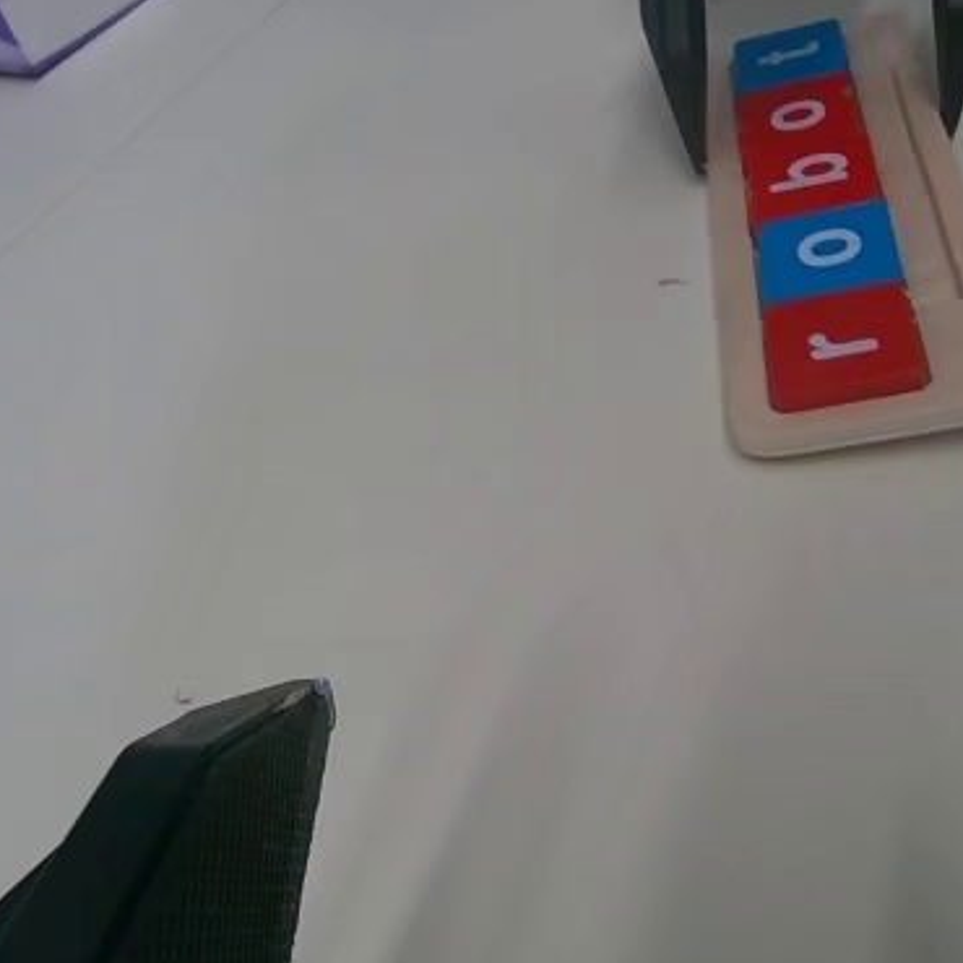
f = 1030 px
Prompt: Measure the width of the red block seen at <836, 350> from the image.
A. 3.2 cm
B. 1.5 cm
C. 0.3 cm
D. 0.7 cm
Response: A

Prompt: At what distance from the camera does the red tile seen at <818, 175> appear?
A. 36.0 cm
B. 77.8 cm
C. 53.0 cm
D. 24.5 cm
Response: D

